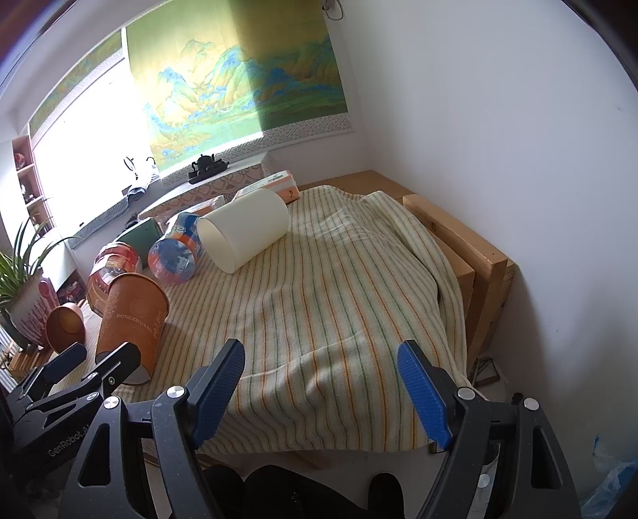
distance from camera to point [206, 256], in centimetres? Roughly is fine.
~33 cm
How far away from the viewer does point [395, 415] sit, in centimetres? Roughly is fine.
~12 cm
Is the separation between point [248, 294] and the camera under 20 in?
yes
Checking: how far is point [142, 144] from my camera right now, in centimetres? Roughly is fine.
~135 cm
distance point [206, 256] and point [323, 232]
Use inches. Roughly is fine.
~7 in
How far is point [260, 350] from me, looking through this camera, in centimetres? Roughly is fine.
~17 cm
